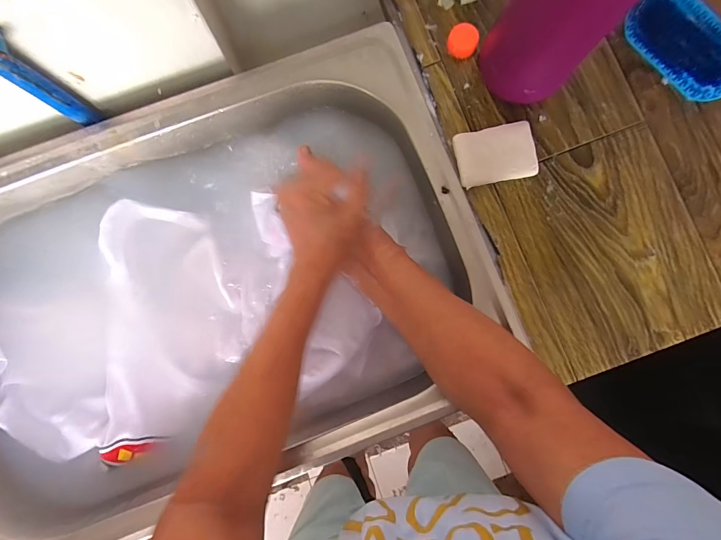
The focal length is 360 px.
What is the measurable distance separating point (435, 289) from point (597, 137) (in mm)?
240

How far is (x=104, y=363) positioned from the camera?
398 millimetres

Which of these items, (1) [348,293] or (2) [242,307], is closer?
(1) [348,293]

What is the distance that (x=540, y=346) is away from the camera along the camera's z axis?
0.355 meters

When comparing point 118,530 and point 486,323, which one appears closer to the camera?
point 486,323

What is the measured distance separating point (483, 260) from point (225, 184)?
30.0 centimetres

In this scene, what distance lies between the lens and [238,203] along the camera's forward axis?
41.2 cm

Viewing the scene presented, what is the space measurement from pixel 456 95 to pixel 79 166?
1.332 feet

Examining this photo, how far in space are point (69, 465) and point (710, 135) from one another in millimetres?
771

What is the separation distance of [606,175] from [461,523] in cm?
35.2

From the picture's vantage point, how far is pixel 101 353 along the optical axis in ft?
1.309

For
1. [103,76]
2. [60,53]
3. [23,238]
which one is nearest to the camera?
[60,53]

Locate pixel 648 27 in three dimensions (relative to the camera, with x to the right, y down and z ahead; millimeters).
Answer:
(294, -248, 364)

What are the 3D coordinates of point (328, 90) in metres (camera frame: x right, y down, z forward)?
(-0.035, -0.197, 0.389)

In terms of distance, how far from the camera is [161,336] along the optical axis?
0.405m

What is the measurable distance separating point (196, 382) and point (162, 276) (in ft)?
0.414

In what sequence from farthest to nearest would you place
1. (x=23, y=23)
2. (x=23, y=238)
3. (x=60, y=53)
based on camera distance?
(x=23, y=238)
(x=60, y=53)
(x=23, y=23)

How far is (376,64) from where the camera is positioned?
1.235ft

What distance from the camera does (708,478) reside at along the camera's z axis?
615mm

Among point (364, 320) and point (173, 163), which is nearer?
point (364, 320)

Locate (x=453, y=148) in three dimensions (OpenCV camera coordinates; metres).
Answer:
(0.096, -0.126, 0.368)

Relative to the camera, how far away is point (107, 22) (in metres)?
0.311

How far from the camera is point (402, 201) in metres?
0.423
